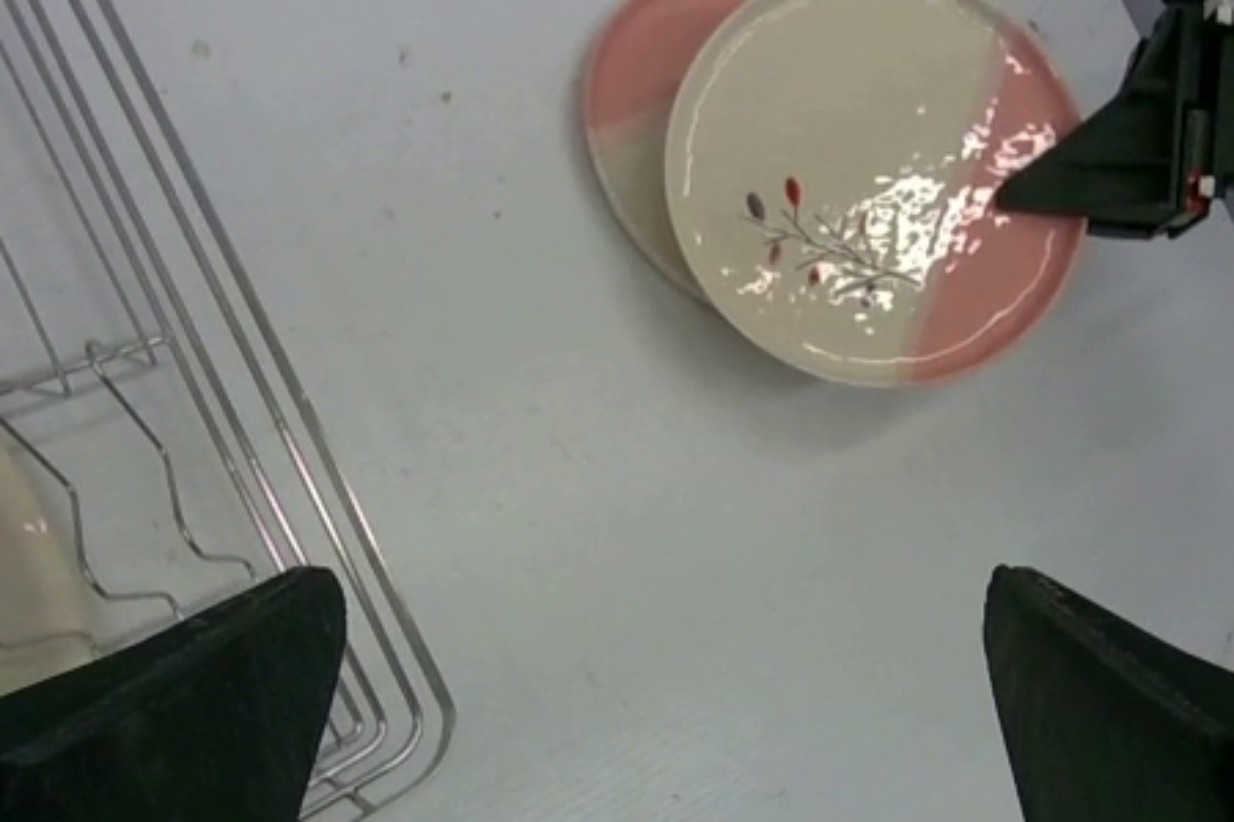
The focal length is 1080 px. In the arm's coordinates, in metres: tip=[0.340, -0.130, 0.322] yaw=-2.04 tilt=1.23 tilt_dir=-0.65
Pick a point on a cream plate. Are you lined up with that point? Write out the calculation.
Cream plate: at (856, 111)
Where the gripper would land if lowered straight down: (329, 730)
Gap right in the picture ≈ 0.217 m
Gap up in the picture ≈ 0.306 m
Picture right, in the arm's axes = (cos(yaw), sin(yaw)) = (cos(-2.04), sin(-2.04)) = (-0.452, -0.892)
Picture up, in the arm's axes = (-sin(yaw), cos(yaw)) = (0.892, -0.452)
Move = gap right * picture right + gap up * picture up = 0.217 * (-0.452, -0.892) + 0.306 * (0.892, -0.452) = (0.175, -0.332) m
Goal = tip + move = (0.340, -0.130) + (0.175, -0.332) = (0.515, -0.462) m
Distance to move = sqrt(0.175^2 + (-0.332)^2) = 0.375 m
Lined up (within 0.02 m)? 0.375 >= 0.02, so no
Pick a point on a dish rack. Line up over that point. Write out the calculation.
Dish rack: at (50, 248)
Where the gripper would land if lowered straight down: (329, 730)
Gap right in the picture ≈ -0.124 m
Gap up in the picture ≈ 0.180 m
Picture right, in the arm's axes = (cos(yaw), sin(yaw)) = (cos(-2.04), sin(-2.04)) = (-0.452, -0.892)
Picture up, in the arm's axes = (-sin(yaw), cos(yaw)) = (0.892, -0.452)
Move = gap right * picture right + gap up * picture up = -0.124 * (-0.452, -0.892) + 0.180 * (0.892, -0.452) = (0.217, 0.029) m
Goal = tip + move = (0.340, -0.130) + (0.217, 0.029) = (0.557, -0.101) m
Distance to move = sqrt(0.217^2 + 0.029^2) = 0.219 m
Lined up before the move (within 0.02 m)? 0.219 >= 0.02, so no
